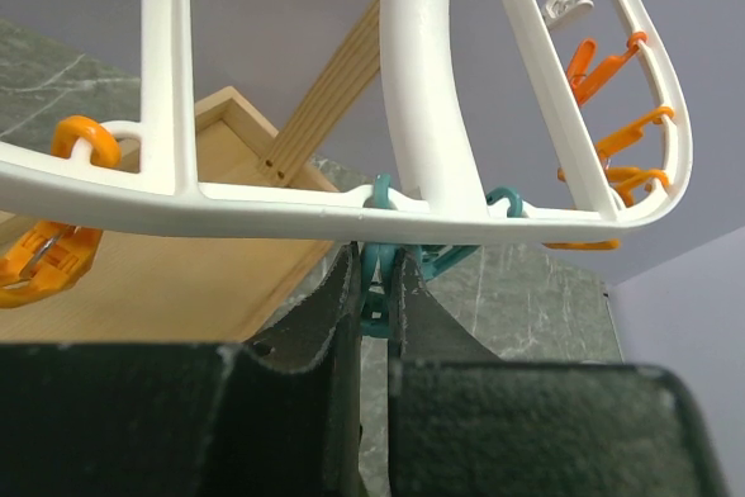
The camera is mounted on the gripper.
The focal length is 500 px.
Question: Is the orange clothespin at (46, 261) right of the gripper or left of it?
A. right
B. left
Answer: B. left

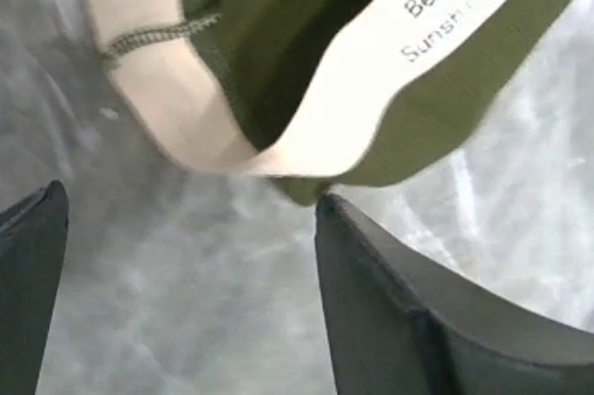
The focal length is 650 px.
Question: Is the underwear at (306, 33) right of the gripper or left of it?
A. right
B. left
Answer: A. right

